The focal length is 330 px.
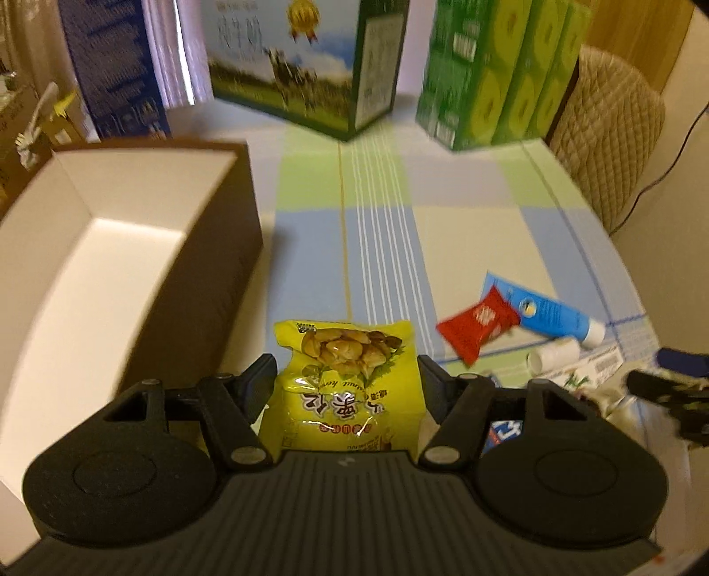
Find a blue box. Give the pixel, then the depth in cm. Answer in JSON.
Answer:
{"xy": [115, 71], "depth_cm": 23.6}

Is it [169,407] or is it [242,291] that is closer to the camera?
[169,407]

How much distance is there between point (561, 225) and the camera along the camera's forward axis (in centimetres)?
36.0

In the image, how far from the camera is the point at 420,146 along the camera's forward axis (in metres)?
0.42

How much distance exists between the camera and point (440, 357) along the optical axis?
0.859ft

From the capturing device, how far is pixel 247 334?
0.861 feet

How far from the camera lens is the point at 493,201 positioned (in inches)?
14.53

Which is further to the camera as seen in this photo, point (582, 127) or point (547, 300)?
point (582, 127)

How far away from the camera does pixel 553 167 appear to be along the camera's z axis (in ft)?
1.41

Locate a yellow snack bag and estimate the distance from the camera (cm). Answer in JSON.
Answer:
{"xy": [349, 367], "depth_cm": 14.4}

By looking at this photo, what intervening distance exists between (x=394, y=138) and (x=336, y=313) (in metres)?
0.28

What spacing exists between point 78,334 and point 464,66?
511mm

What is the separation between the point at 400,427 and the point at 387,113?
454mm

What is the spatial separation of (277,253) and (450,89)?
29.7 cm

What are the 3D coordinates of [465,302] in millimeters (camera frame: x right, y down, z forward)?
(110, 21, 291)

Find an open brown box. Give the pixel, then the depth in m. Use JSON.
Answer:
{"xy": [212, 275], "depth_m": 0.207}

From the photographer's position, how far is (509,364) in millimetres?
260

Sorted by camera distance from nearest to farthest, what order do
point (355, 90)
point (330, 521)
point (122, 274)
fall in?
point (330, 521)
point (122, 274)
point (355, 90)

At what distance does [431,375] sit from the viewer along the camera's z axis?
0.12m

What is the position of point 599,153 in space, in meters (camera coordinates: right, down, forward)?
(0.578, -0.291, 0.548)

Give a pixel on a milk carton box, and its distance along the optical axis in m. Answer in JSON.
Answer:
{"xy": [306, 66], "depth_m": 0.339}
